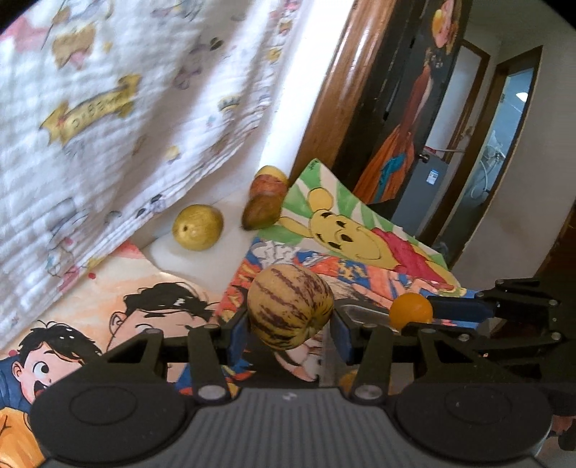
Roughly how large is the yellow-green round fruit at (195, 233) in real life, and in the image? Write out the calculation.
True size ≈ 5.5 cm
Edge pixels: (190, 250), (205, 204)
Size in the image = √((205 - 190)² + (250 - 204)²) = 48 px
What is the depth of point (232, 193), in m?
0.448
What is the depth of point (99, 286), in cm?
19.6
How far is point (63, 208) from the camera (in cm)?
11.9
